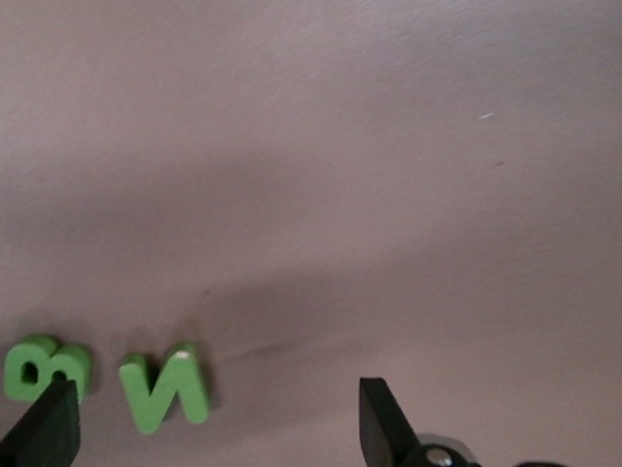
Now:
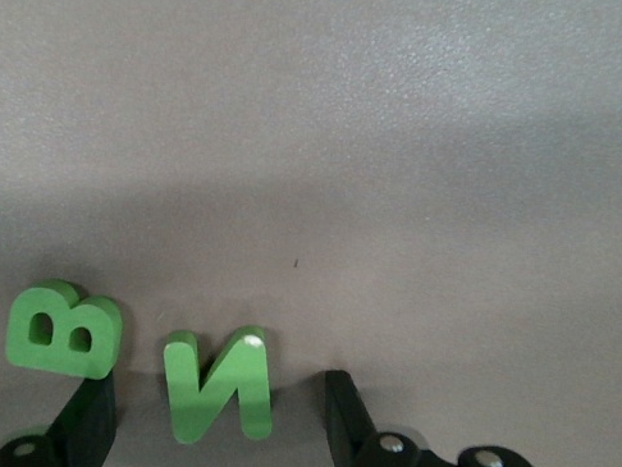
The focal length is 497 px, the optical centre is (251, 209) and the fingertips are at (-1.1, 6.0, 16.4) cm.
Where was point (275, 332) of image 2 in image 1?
[202, 342]
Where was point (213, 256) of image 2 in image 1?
[145, 297]
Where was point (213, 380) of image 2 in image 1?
[158, 386]
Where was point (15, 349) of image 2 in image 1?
[12, 388]
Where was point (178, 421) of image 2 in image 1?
[139, 419]
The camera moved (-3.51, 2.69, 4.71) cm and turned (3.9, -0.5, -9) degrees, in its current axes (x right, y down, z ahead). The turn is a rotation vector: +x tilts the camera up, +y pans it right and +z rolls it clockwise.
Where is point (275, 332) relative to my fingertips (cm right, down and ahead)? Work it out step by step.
Same point in image 1: (202, 342)
Lens distortion: small
Without the rotation = (202, 342) rotated by (-3.9, 0.5, 9) degrees = (182, 369)
Shift in x = 182 - 275 = -93 px
Pixels from centre = 182 - 251 = -69 px
Depth = (focal length · move right - pixels from centre · move ahead) / shift = (497 · (-3.51) - (-69) · 4.71) / (-93) = (-1744.47 - (-324.99)) / (-93) = -1419.48 / (-93) = 15.3 cm
Right of the camera = (x - centre x) · depth / focal length = (275 - 251) · 15.3 / 497 = 0.7 cm
Down from the camera = (y - centre y) · depth / focal length = (332 - 209) · 15.3 / 497 = 3.8 cm
Offset = (right, down, depth) - fingertips = (0.7, 3.8, 15.3) - (-1.1, 6.0, 16.4) = (1.8, -2.2, -1.1) cm
Between the fingers? no
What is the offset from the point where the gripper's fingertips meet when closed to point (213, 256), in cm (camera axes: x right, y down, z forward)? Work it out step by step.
Same point in image 1: (145, 297)
Lens distortion: small
Without the rotation = (145, 297) rotated by (-3.9, 0.5, 9) degrees = (133, 314)
Shift in x = 133 - 213 = -80 px
Pixels from centre = 133 - 251 = -118 px
Depth = (focal length · move right - pixels from centre · move ahead) / shift = (497 · (-3.51) - (-118) · 4.71) / (-80) = (-1744.47 - (-555.78)) / (-80) = -1188.69 / (-80) = 14.9 cm
Right of the camera = (x - centre x) · depth / focal length = (213 - 251) · 14.9 / 497 = -1.1 cm
Down from the camera = (y - centre y) · depth / focal length = (256 - 209) · 14.9 / 497 = 1.4 cm
Offset = (right, down, depth) - fingertips = (-1.1, 1.4, 14.9) - (-1.1, 6.0, 16.4) = (0.0, -4.6, -1.5) cm
Between the fingers? no
